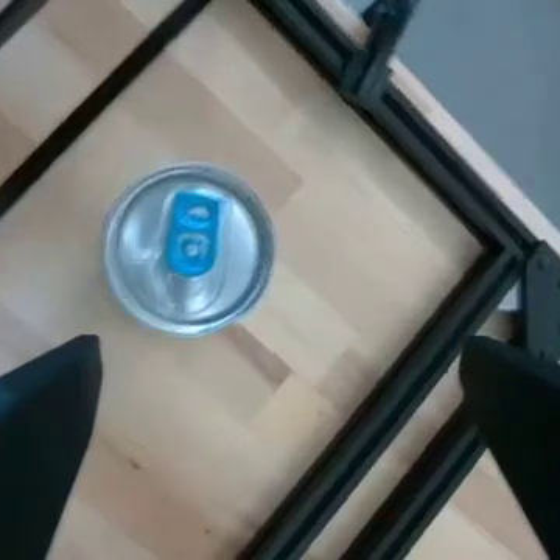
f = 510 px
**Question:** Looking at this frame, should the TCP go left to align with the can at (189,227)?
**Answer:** yes

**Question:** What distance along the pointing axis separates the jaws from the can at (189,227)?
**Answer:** 5.2 cm

